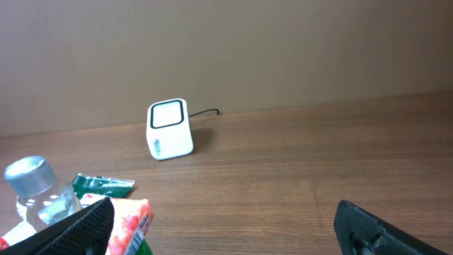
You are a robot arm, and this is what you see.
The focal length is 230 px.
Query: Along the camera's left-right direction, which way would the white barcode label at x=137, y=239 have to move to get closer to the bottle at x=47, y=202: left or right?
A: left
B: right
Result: A: left
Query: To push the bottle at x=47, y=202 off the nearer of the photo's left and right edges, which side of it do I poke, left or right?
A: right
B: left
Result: A: right
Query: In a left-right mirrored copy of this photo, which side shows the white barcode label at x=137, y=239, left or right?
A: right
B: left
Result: A: right
